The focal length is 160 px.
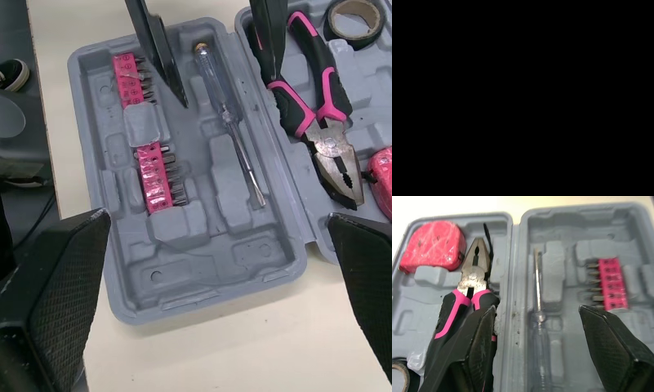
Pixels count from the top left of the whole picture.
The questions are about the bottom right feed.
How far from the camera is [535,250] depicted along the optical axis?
0.157 m

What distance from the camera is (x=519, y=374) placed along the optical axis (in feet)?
0.369

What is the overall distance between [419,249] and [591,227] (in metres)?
0.181

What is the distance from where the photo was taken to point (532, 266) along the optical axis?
14.7 cm

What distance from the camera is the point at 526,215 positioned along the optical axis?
0.545 feet

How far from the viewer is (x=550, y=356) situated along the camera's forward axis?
0.400ft

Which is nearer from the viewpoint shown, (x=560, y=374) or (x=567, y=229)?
(x=560, y=374)

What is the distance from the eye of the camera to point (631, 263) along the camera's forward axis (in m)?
0.145

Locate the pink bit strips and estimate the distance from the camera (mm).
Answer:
[610,283], 133 mm

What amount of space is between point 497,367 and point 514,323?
34 millimetres

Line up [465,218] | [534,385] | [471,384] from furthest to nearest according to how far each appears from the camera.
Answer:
1. [465,218]
2. [534,385]
3. [471,384]

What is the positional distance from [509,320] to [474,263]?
0.067 m

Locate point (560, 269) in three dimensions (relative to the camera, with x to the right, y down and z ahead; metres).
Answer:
(0.033, -0.022, 0.143)

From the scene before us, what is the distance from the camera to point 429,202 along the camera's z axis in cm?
22.2

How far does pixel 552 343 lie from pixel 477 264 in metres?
0.097

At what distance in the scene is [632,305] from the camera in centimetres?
13.2

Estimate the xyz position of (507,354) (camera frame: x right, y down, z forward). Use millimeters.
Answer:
(-12, 45, 119)
